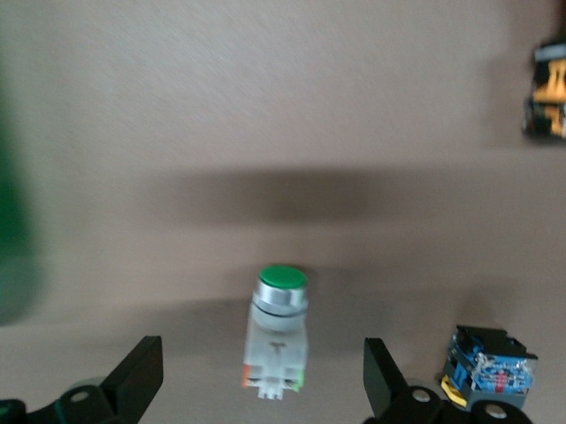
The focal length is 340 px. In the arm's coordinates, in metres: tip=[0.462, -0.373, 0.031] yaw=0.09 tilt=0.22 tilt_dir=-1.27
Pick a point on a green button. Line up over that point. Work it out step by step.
Green button: at (278, 341)
Going straight down, the gripper lands at: (264, 332)
Offset right in the picture ≈ 0.007 m
Offset up in the picture ≈ -0.004 m
Picture right, in the arm's axes = (cos(yaw), sin(yaw)) = (cos(0.09), sin(0.09)) = (0.996, 0.090)
Picture up, in the arm's axes = (-sin(yaw), cos(yaw)) = (-0.090, 0.996)
Move = offset right × picture right + offset up × picture up = 0.007 × (0.996, 0.090) + (-0.004) × (-0.090, 0.996) = (0.007, -0.003) m
Target = tip + move = (0.462, -0.373) + (0.007, -0.003) = (0.469, -0.376) m
Length of the move = √(0.007² + (-0.003)²) = 0.008 m
Lined up before moving (within 0.02 m)? 0.008 < 0.02, so yes
